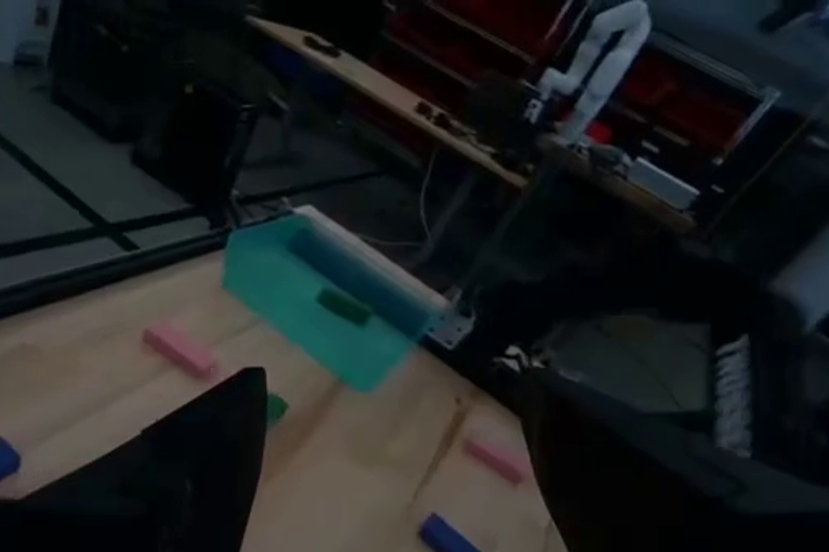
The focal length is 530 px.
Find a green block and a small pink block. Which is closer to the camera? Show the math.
Green block: pixel (359, 311), depth ≈ 73.9 cm
Small pink block: pixel (165, 337), depth ≈ 54.1 cm
Depths: 54.1 < 73.9
Closer: small pink block
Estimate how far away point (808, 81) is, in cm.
350.2
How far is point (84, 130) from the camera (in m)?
2.70
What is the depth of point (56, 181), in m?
2.23
